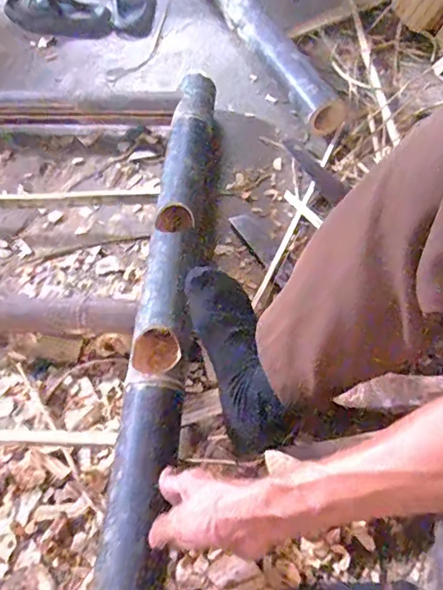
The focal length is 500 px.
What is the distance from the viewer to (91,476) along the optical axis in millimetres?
618

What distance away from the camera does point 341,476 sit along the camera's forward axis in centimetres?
37.3

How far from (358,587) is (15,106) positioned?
3.044ft

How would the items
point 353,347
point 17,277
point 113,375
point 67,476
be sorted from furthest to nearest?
point 17,277
point 113,375
point 67,476
point 353,347

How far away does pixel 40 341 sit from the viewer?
711mm

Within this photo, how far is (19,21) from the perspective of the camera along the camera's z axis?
43.46 inches

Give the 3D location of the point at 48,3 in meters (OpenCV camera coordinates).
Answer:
(-0.394, -0.664, 1.095)

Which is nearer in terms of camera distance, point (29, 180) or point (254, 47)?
point (29, 180)

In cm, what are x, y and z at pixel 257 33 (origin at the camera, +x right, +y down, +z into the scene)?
(7.6, -55.1, 100.3)

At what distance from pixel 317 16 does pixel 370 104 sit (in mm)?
309

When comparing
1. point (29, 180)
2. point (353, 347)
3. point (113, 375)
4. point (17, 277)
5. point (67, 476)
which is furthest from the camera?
point (29, 180)

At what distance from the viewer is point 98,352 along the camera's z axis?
2.322ft

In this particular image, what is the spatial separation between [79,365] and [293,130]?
565mm

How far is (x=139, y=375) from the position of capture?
0.59m

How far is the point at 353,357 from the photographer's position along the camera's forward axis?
424 mm

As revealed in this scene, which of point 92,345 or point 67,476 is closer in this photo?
point 67,476

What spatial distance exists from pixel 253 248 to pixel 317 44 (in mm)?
563

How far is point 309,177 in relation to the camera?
0.86 metres

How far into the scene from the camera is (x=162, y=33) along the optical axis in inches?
44.05

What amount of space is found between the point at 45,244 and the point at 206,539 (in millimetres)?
554

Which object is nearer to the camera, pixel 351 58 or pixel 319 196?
pixel 319 196

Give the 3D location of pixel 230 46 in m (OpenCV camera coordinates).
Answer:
(0.019, -0.554, 1.066)

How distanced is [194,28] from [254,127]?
37.8cm
